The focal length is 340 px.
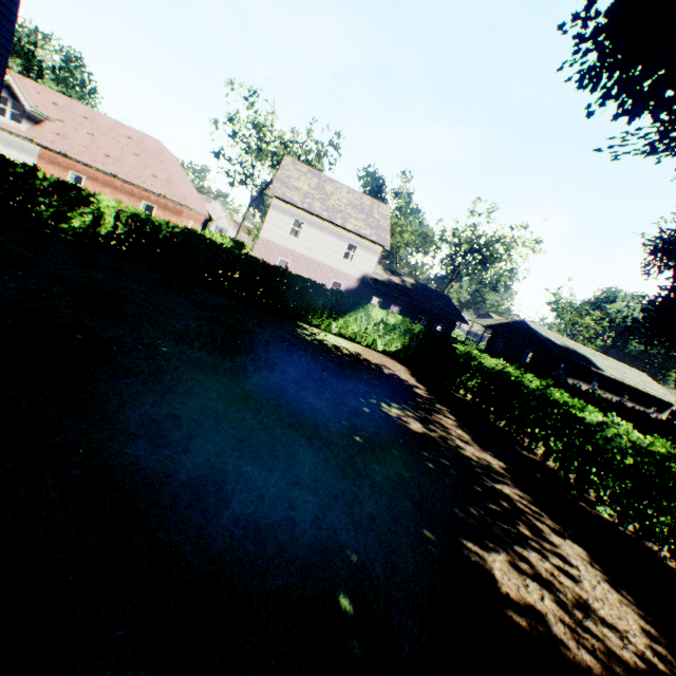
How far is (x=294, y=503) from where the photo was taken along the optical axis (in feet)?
14.4

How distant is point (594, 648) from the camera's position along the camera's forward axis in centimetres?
407

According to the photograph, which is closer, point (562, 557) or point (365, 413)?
point (562, 557)

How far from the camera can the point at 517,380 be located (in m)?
11.9

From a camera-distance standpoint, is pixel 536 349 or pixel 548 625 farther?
pixel 536 349

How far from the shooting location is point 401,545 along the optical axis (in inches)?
175

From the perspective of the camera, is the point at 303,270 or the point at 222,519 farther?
the point at 303,270

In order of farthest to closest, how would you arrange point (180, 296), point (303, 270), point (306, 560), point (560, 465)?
point (303, 270)
point (180, 296)
point (560, 465)
point (306, 560)

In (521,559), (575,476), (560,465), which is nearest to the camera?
(521,559)

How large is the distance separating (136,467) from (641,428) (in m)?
36.2

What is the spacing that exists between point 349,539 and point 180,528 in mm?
1977

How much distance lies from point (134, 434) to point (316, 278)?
26.2 meters

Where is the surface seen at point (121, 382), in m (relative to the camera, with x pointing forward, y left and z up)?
(5.49, 3.51, -0.73)

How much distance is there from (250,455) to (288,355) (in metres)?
6.01

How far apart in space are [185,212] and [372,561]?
28.7m

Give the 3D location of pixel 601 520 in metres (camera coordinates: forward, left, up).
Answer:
(8.07, -6.29, -4.35)

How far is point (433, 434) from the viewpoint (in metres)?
9.13

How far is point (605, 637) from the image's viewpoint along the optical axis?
432 centimetres

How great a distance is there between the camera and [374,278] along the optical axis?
3108 centimetres

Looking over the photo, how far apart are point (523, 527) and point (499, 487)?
52.2 inches

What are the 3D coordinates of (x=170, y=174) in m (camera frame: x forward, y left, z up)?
(27.56, 13.65, 13.31)

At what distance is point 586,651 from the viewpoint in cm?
398

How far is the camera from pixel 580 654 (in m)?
3.89
